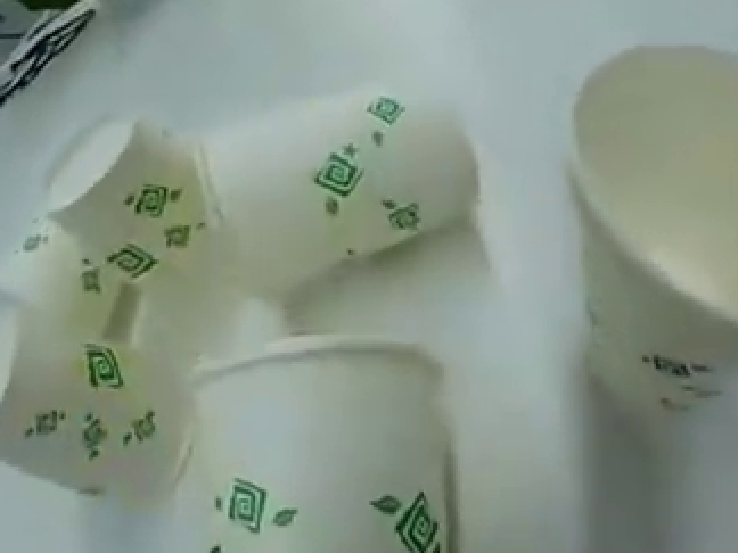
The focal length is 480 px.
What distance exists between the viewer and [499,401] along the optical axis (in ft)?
0.489

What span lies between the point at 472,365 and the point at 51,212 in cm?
16.0

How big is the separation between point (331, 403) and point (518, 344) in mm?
91

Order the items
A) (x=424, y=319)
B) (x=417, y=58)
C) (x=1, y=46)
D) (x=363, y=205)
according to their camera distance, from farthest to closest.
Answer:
(x=1, y=46) → (x=417, y=58) → (x=424, y=319) → (x=363, y=205)

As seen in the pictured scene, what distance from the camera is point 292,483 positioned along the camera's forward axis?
0.081 metres

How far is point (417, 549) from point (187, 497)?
0.121m

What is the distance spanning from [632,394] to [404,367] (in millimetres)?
85

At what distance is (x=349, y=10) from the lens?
1.005 feet

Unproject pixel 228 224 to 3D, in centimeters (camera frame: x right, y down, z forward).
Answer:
(-4.1, -1.6, 14.0)

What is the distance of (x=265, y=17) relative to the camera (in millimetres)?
346

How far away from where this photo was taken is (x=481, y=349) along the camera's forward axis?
6.31 inches

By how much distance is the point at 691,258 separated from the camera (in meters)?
0.074

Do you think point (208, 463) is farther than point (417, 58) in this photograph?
No

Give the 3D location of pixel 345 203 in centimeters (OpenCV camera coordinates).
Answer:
(-0.7, -2.2, 14.7)

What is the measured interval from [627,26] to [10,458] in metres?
0.353

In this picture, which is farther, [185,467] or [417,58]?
[417,58]

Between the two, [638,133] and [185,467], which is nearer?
[638,133]

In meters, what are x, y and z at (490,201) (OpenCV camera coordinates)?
(0.049, -0.031, 0.189)

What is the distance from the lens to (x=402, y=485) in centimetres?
8.6

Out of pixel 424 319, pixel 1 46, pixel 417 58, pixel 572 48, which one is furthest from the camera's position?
pixel 1 46

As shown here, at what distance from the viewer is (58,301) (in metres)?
0.178

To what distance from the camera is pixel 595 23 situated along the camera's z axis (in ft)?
0.749

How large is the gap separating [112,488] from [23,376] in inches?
2.61
